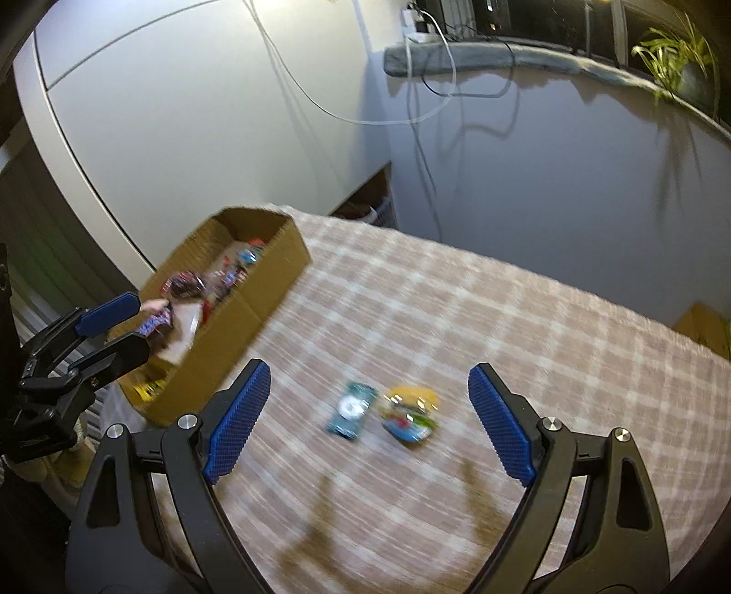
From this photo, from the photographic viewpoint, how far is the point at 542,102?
378 mm

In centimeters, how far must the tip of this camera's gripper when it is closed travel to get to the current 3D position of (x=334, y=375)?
11.4

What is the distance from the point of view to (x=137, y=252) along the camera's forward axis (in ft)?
0.996

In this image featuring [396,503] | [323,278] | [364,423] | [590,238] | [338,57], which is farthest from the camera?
[590,238]

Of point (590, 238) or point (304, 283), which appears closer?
point (304, 283)

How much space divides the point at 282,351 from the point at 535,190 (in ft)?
2.021

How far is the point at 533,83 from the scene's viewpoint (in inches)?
14.20

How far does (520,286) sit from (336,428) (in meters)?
0.211

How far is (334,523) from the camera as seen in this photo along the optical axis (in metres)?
0.150

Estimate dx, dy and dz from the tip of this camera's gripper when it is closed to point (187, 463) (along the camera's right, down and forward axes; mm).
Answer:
(-47, 8, -78)

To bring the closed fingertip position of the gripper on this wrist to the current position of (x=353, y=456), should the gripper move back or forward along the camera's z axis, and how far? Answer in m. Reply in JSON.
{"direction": "forward", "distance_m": 0.056}

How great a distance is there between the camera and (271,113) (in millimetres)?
405

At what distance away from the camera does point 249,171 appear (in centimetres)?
42.3

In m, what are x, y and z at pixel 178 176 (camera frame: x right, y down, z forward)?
(-0.277, -0.166, 0.322)

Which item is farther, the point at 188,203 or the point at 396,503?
the point at 188,203

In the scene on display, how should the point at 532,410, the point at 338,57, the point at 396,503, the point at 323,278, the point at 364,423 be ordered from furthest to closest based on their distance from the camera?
the point at 338,57 → the point at 323,278 → the point at 364,423 → the point at 396,503 → the point at 532,410

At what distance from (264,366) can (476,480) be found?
0.536 ft

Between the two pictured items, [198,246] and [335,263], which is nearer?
[335,263]

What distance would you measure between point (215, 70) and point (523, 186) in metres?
0.659

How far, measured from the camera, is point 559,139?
1.353ft

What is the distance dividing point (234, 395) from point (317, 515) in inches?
5.84

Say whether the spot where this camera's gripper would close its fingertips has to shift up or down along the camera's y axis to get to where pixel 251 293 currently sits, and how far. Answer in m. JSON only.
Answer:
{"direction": "up", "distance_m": 0.032}

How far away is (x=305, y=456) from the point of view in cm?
19.0

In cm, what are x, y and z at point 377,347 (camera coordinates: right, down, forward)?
(0.9, 5.0, 24.2)

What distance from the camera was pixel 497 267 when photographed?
26.6cm

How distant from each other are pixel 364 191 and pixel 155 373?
68.8cm

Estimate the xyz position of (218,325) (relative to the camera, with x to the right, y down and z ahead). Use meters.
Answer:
(-0.133, 0.032, 0.226)
